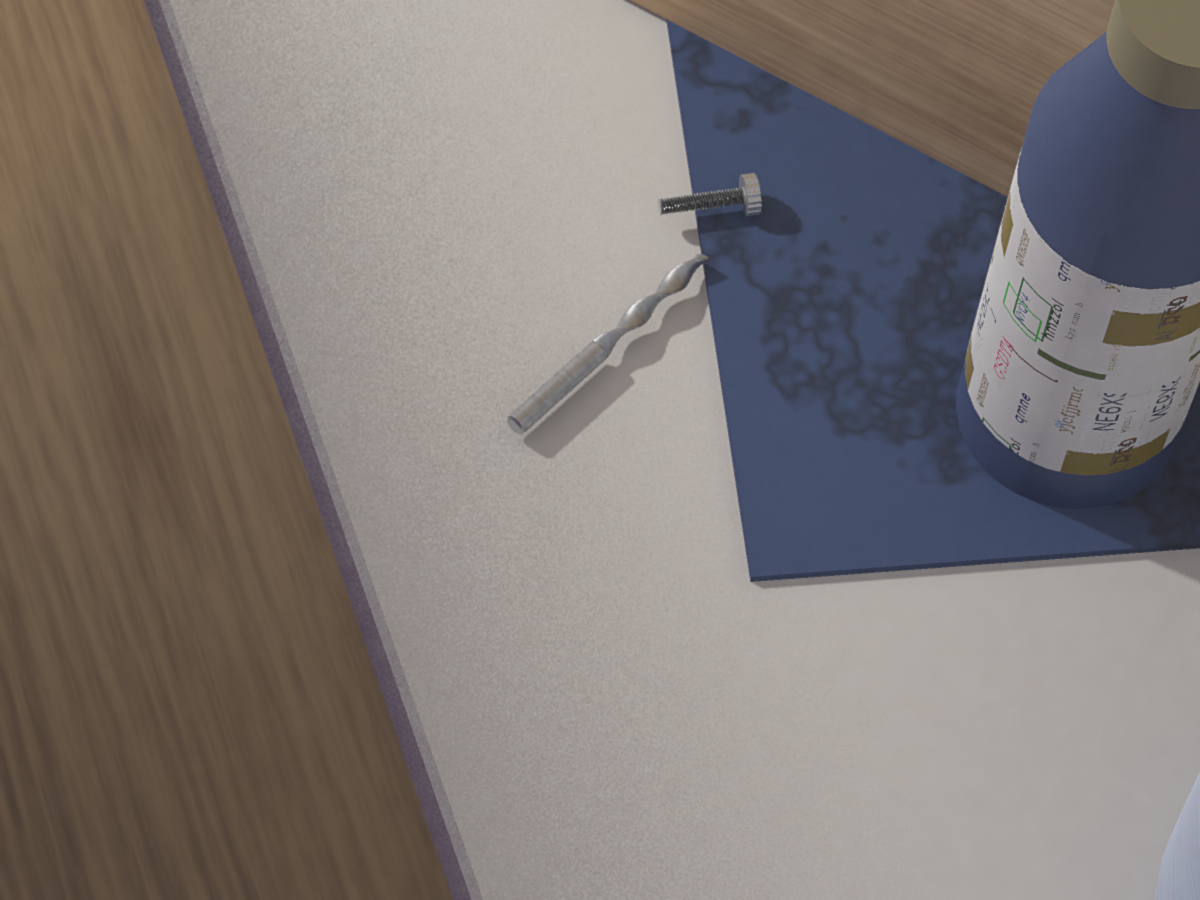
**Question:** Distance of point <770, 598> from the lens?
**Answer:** Approx. 786 mm.

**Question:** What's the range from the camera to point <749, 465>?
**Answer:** Approx. 799 mm.

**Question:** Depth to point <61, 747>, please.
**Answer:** Approx. 1559 mm.

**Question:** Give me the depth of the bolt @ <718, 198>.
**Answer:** Approx. 827 mm.

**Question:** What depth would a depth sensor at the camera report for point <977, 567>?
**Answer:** Approx. 792 mm.

